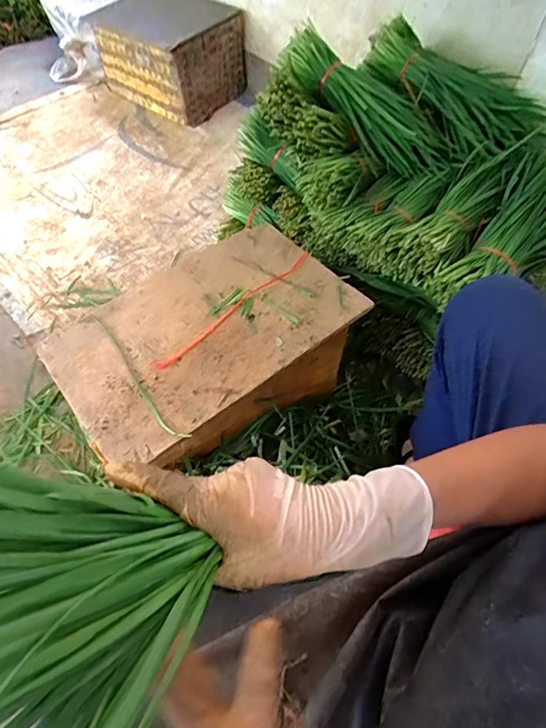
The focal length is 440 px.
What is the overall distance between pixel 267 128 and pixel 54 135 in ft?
3.666

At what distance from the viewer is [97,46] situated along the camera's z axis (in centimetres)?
164.5

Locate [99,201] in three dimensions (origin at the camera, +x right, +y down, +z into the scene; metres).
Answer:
(-0.554, -0.518, 1.399)

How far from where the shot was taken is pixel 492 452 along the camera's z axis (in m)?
0.357

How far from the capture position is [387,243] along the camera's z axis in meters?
0.796

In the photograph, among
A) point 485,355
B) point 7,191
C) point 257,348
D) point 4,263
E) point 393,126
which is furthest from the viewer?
point 7,191

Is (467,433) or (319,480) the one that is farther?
(319,480)

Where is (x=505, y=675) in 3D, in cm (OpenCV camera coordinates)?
(13.4, 17.9, 25.7)

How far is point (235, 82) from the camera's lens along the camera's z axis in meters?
1.649

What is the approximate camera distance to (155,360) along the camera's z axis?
2.284 ft

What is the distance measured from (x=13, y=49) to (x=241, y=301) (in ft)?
6.662

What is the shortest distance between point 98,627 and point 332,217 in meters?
0.801

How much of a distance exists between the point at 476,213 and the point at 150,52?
128.5cm

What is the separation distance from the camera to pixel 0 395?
1.034 metres

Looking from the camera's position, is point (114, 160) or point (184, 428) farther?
point (114, 160)

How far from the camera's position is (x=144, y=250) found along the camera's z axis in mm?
1308

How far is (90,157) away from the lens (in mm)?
1514

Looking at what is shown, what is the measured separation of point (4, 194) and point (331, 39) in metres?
1.134

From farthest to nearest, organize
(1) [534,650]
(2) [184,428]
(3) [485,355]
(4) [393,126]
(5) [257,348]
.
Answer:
(4) [393,126] > (5) [257,348] > (2) [184,428] > (3) [485,355] > (1) [534,650]

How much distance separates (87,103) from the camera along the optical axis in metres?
1.685

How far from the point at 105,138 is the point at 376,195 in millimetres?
1148

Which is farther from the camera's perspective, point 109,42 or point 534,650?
point 109,42

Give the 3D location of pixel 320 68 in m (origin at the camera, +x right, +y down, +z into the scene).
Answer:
(0.095, -0.589, 0.870)
